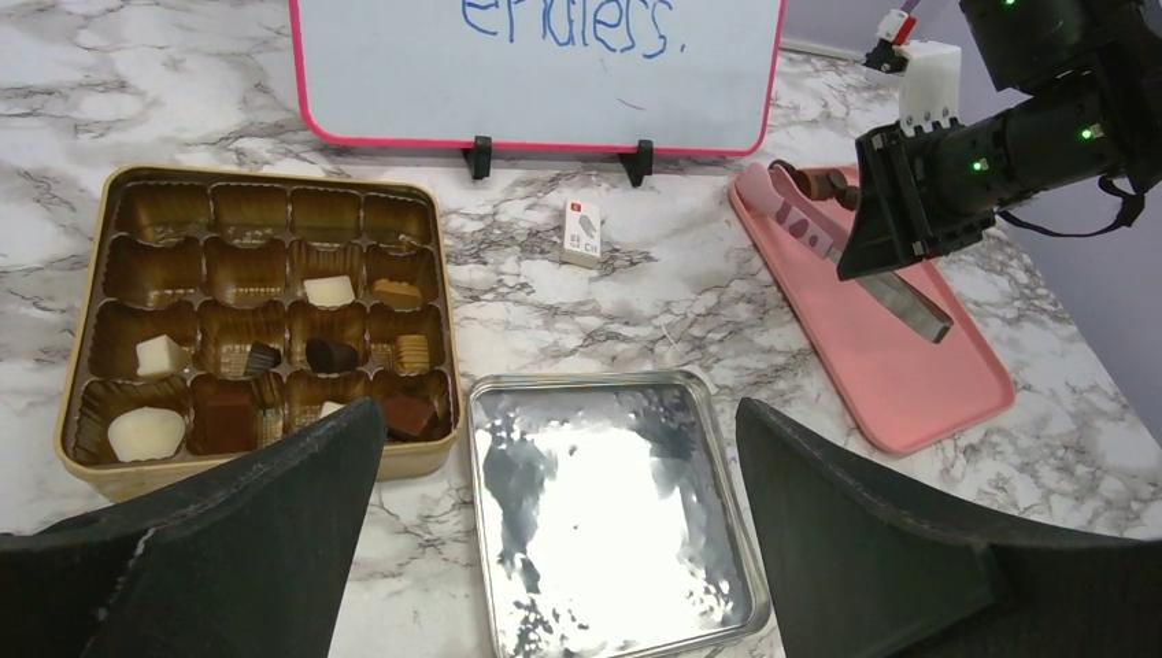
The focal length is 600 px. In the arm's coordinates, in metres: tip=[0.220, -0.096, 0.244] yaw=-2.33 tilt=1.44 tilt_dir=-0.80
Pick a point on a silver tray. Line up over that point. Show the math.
Silver tray: pixel (622, 576)
Spot straight below the gripper: (436, 576)
Error right in the image ≈ 0.115 m
Error up in the image ≈ 0.007 m
Image right, in the arm's axes = (cos(yaw), sin(yaw)) = (cos(-2.33), sin(-2.33)) = (-0.688, -0.725)
Image up, in the arm's axes = (-sin(yaw), cos(yaw)) = (0.725, -0.688)
Move = error right × image right + error up × image up = 0.115 × (-0.688, -0.725) + 0.007 × (0.725, -0.688) = (-0.074, -0.088) m
Goal = tip + move = (0.220, -0.096) + (-0.074, -0.088) = (0.146, -0.184) m
Length of the move = √((-0.074)² + (-0.088)²) = 0.115 m
Already lined up (within 0.02 m)? 0.115 ≥ 0.02, so no
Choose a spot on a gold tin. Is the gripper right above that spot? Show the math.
Gold tin: pixel (215, 239)
Spot straight below the gripper: (436, 576)
Error right in the image ≈ -0.151 m
Error up in the image ≈ 0.160 m
Image right, in the arm's axes = (cos(yaw), sin(yaw)) = (cos(-2.33), sin(-2.33)) = (-0.688, -0.725)
Image up, in the arm's axes = (-sin(yaw), cos(yaw)) = (0.725, -0.688)
Move = error right × image right + error up × image up = -0.151 × (-0.688, -0.725) + 0.160 × (0.725, -0.688) = (0.220, -0.001) m
Goal = tip + move = (0.220, -0.096) + (0.220, -0.001) = (0.440, -0.097) m
Length of the move = √(0.220² + (-0.001)²) = 0.220 m
Lined up (within 0.02 m)? 0.220 ≥ 0.02, so no
